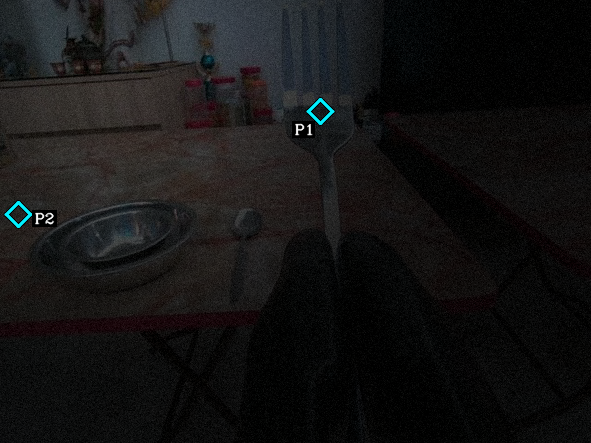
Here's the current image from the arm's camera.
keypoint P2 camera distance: 599 millimetres
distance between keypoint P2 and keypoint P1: 655 millimetres
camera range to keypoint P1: 131 millimetres
